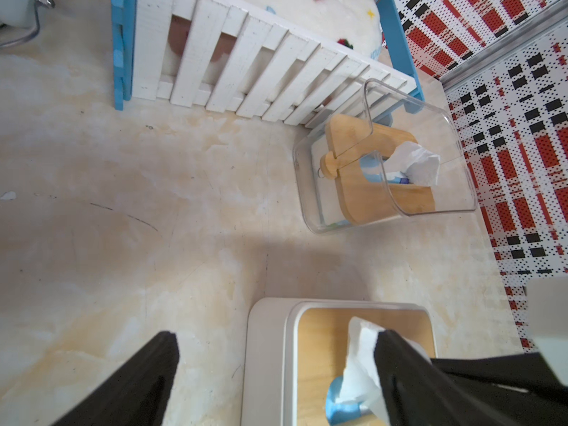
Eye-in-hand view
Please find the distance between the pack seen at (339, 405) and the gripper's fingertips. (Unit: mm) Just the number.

115

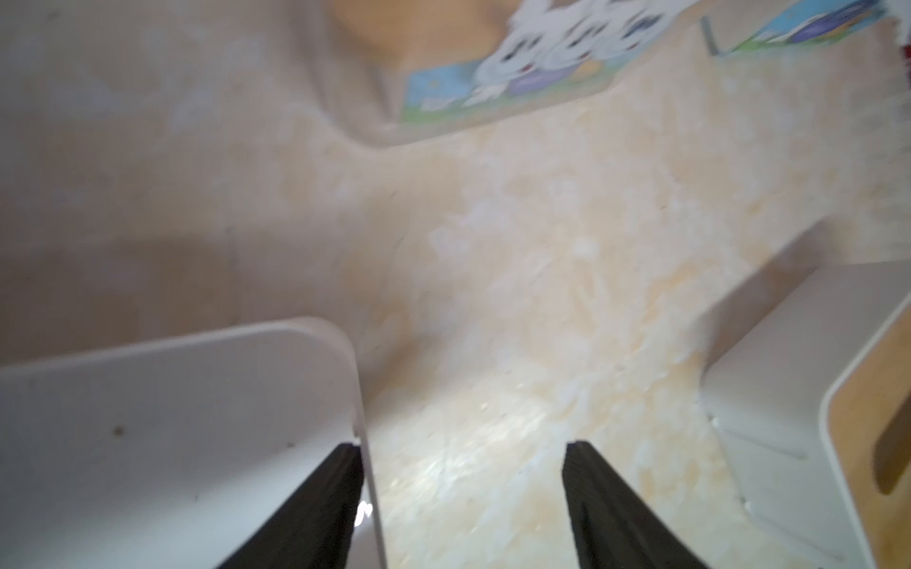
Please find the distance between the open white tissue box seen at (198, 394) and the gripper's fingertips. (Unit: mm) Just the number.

102

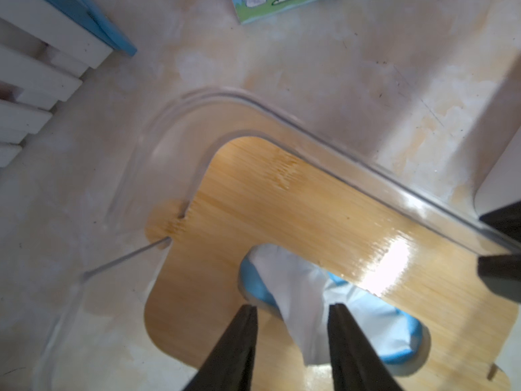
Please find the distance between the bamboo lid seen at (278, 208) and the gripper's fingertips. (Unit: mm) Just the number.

44

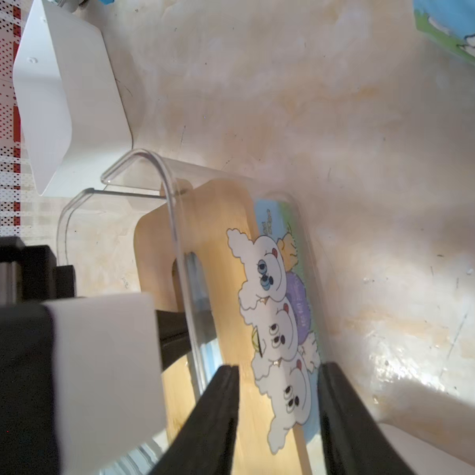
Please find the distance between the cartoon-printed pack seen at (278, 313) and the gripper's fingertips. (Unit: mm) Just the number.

43

